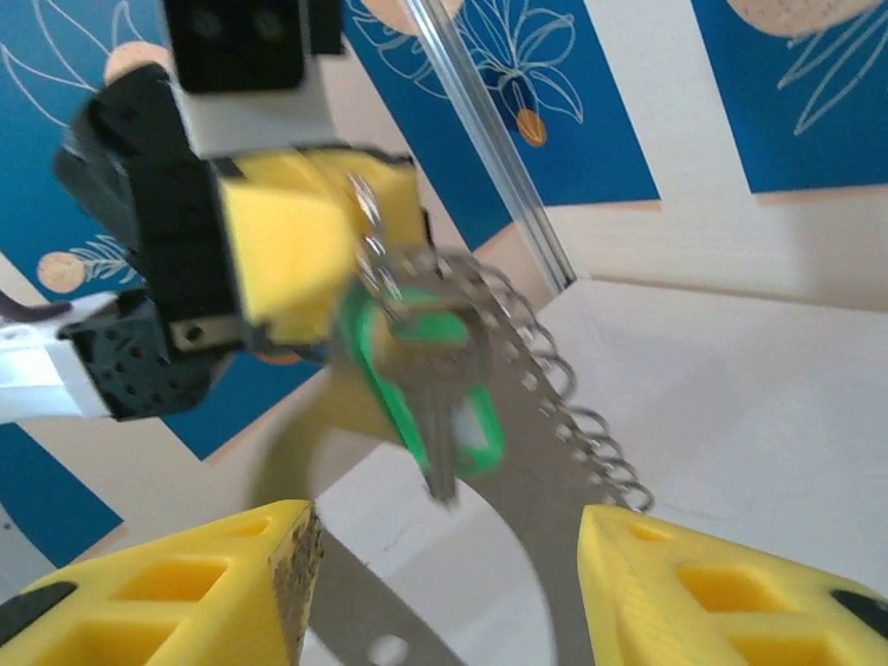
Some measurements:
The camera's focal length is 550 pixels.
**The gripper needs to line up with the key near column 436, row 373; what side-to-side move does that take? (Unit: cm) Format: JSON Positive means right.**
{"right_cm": -0.3}

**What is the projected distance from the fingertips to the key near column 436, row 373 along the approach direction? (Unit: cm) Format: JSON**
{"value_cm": 3.6}

